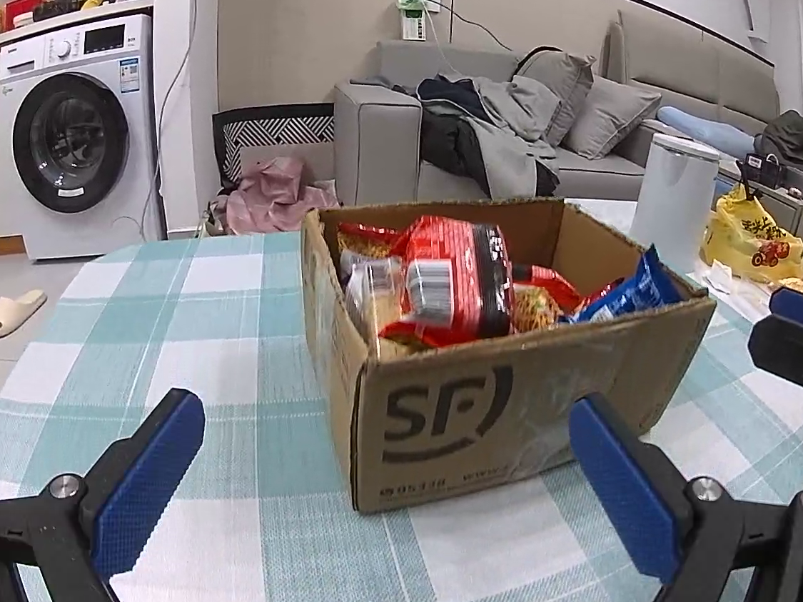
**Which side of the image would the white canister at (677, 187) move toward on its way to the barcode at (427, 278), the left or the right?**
left

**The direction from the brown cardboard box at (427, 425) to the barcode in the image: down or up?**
up

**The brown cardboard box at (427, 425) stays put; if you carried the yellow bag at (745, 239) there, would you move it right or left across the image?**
left

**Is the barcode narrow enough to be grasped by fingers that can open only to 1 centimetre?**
Nope

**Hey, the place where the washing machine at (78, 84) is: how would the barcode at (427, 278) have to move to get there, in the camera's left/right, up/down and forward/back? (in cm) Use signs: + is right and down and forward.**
(-122.8, -71.3, +109.2)

